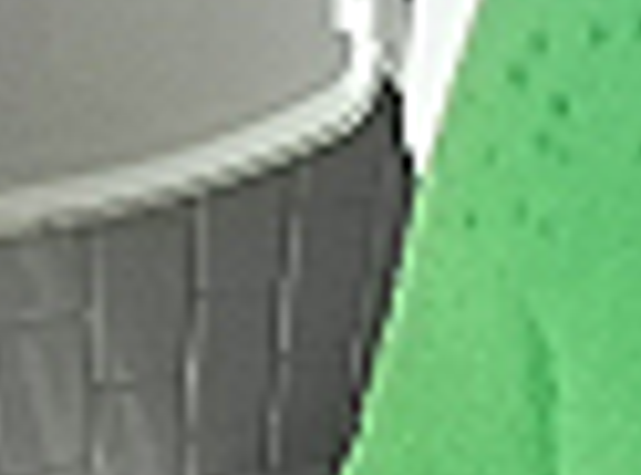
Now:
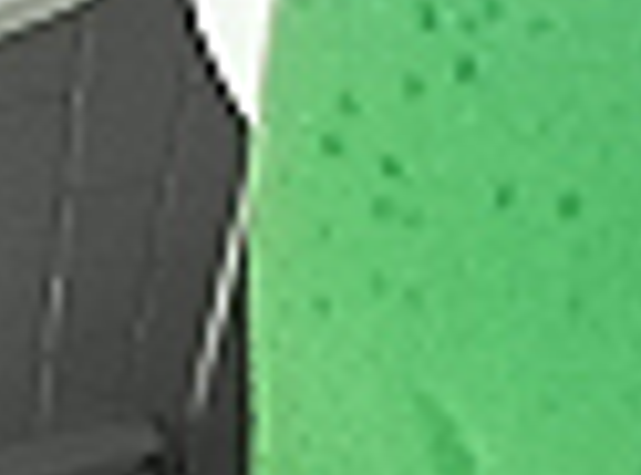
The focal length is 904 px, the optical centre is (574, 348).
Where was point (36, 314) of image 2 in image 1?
[344, 361]
